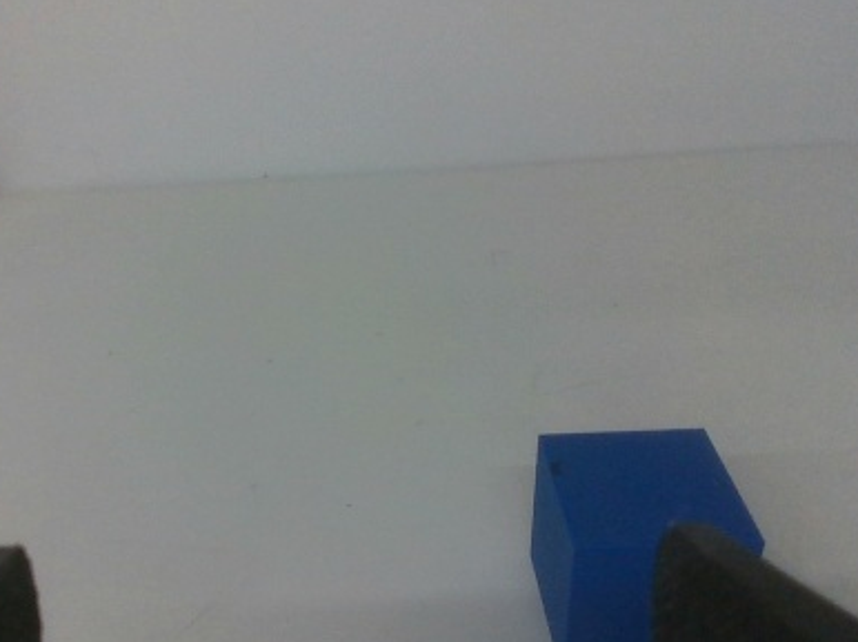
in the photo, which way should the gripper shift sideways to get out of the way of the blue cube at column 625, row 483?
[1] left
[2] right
1
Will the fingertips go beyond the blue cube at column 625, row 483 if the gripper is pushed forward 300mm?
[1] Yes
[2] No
1
